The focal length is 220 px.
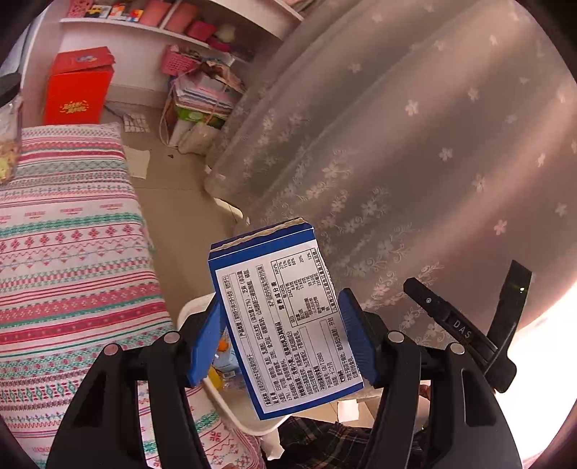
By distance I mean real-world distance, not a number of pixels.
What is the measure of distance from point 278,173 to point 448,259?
0.555 m

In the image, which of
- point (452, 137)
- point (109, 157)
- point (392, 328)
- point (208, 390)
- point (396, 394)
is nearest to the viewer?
point (396, 394)

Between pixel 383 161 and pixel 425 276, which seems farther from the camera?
pixel 383 161

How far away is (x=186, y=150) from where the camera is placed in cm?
84.8

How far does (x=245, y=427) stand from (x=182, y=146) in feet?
3.192

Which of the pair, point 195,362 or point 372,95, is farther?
point 372,95

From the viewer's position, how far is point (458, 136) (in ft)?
1.086

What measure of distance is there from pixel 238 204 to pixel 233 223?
7.4cm

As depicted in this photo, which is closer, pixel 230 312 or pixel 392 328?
pixel 230 312

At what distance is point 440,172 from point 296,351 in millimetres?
457

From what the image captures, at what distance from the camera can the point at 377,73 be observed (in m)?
0.427

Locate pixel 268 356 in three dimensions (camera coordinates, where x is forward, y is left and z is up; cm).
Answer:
(9.7, 0.8, -5.8)

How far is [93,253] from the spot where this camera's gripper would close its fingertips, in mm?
271

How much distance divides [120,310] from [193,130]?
0.787 m

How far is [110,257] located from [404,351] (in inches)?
12.82

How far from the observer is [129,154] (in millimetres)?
654

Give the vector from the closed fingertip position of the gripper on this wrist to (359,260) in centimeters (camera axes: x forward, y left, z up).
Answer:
(32.9, -16.2, -1.2)

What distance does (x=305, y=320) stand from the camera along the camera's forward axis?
4.15 inches

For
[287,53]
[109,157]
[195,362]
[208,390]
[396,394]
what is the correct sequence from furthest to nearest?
[287,53] → [109,157] → [208,390] → [195,362] → [396,394]

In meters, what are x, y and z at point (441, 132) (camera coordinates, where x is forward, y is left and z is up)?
(0.353, -0.344, 0.233)

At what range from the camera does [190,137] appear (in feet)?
2.594

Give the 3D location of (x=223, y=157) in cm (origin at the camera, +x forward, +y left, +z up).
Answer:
(70.5, 21.0, 27.8)

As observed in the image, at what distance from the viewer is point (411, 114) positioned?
0.367m

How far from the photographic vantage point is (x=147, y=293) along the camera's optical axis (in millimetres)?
246

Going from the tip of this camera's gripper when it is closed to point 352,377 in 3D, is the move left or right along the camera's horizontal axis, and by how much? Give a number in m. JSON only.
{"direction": "right", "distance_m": 0.038}

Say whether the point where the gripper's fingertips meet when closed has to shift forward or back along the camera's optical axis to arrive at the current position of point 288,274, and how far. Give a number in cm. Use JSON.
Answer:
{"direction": "back", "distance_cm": 2.2}

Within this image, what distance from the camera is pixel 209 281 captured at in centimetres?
61.8
